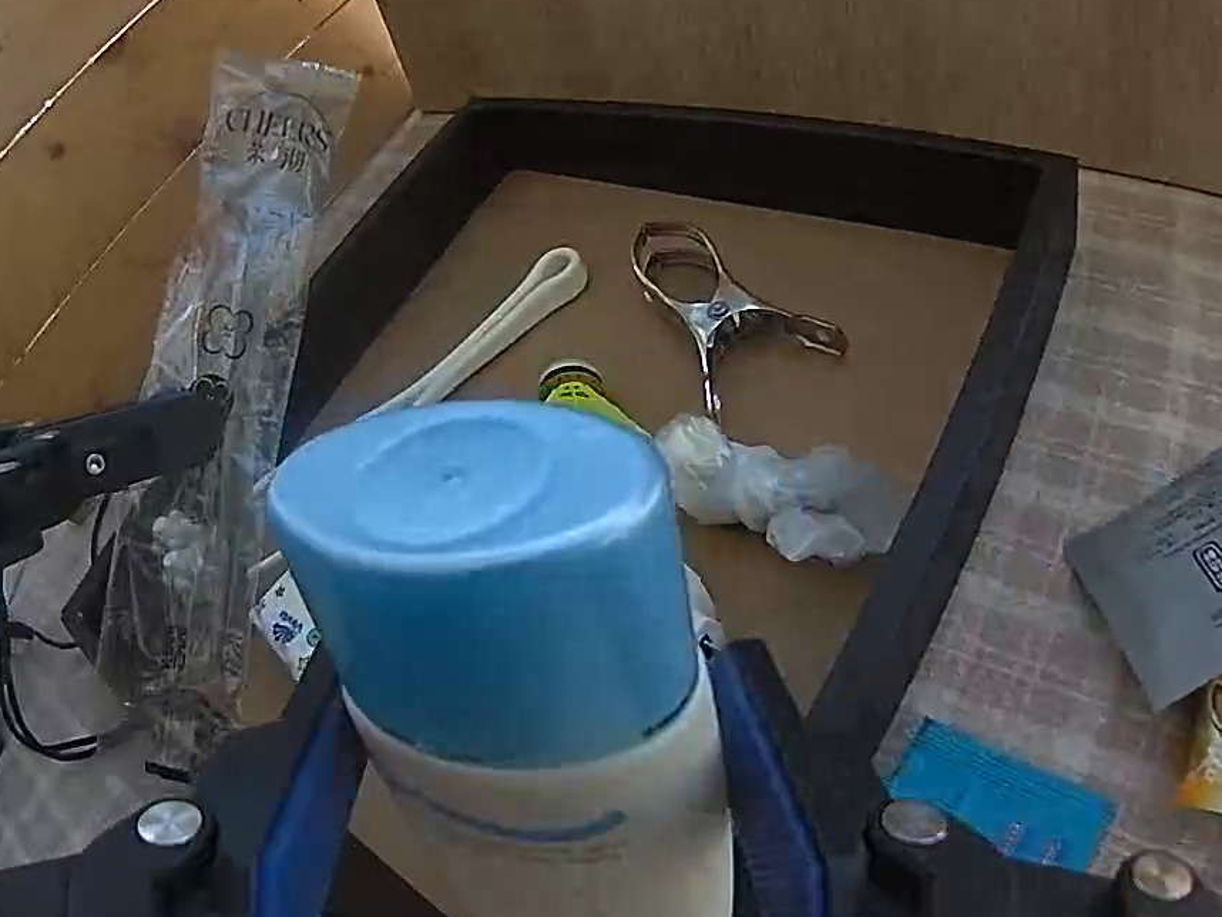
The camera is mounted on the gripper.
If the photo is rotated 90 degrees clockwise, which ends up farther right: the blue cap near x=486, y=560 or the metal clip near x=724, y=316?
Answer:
the metal clip
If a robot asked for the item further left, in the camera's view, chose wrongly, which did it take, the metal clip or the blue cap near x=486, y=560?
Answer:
the metal clip
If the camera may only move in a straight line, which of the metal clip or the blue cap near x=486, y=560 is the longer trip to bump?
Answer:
the metal clip
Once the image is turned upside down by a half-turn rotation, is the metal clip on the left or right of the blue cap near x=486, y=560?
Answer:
left
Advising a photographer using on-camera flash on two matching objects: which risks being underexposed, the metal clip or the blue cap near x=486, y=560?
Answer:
the metal clip
